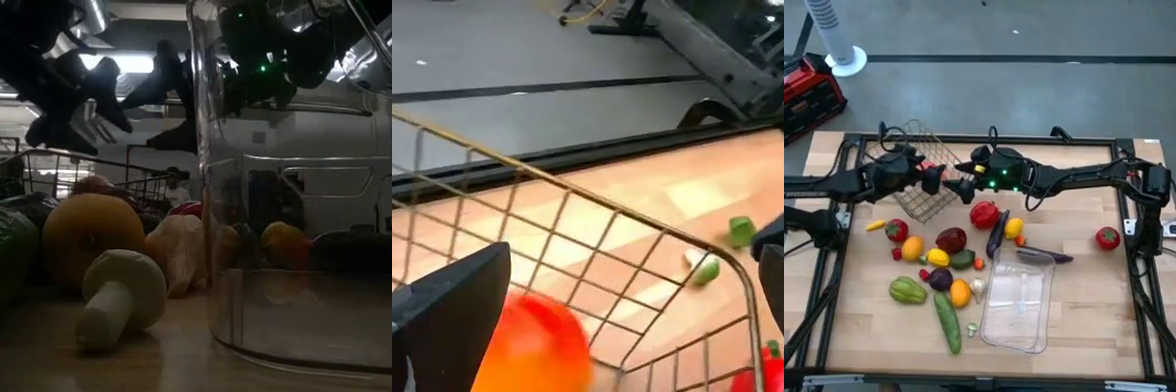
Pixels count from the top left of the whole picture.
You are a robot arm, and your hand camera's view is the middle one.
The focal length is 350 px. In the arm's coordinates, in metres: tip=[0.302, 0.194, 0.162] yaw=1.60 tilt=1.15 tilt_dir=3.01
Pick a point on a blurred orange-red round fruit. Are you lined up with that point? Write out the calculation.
Blurred orange-red round fruit: at (530, 343)
Where the gripper would land if lowered straight down: (554, 355)
Gap right in the image ≈ -0.012 m
Gap up in the image ≈ 0.003 m
Image right, in the arm's axes = (cos(yaw), sin(yaw)) = (cos(1.60), sin(1.60)) = (-0.029, 1.000)
Image up, in the arm's axes = (-sin(yaw), cos(yaw)) = (-1.000, -0.029)
Move = gap right × image right + gap up × image up = -0.012 × (-0.029, 1.000) + 0.003 × (-1.000, -0.029) = (-0.003, -0.012) m
New position = tip + move = (0.302, 0.194) + (-0.003, -0.012) = (0.299, 0.182) m
Length of the move = √((-0.003)² + (-0.012)²) = 0.012 m
Lined up (within 0.02 m)? 0.012 < 0.02, so yes
